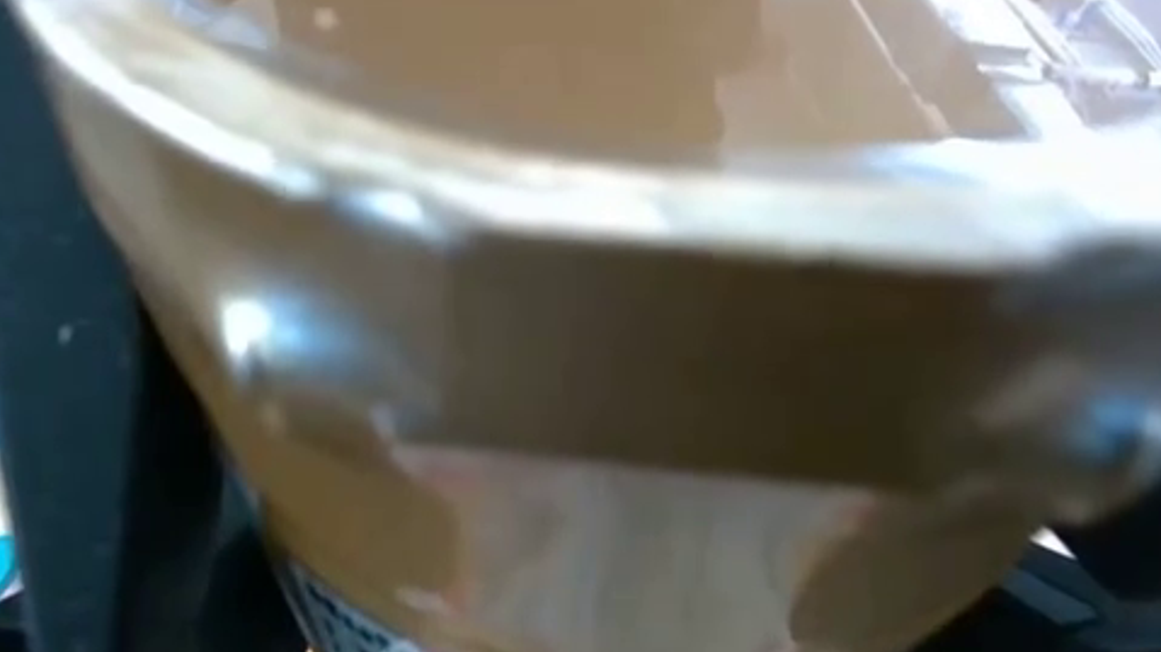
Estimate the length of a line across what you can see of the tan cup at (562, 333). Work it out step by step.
Real size ≈ 6.0 cm
Opposite edges: (116, 236), (1160, 463)
Size in pixels = √((1160 - 116)² + (463 - 236)²) = 1068 px
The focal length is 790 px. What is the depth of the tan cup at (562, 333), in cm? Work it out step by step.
Distance from the camera = focal length · real size / size in pixels = 790 · 6.0 / 1068 = 4.4 cm
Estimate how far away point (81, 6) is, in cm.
4.4
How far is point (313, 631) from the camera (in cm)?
6.9
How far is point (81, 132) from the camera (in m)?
0.042
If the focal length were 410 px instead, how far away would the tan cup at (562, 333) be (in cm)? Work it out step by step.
Distance from the camera = focal length · real size / size in pixels = 410 · 6.0 / 1068 = 2.3 cm
